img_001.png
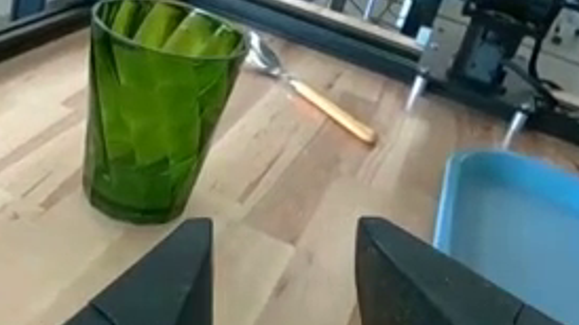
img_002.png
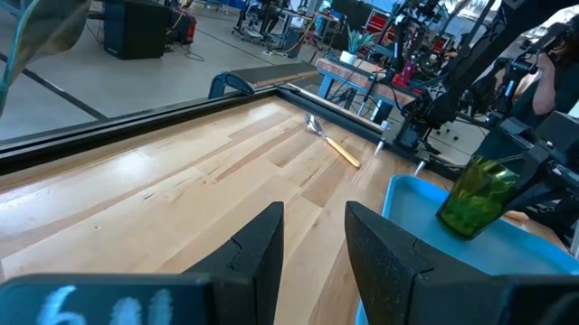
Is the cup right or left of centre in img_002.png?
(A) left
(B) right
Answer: B
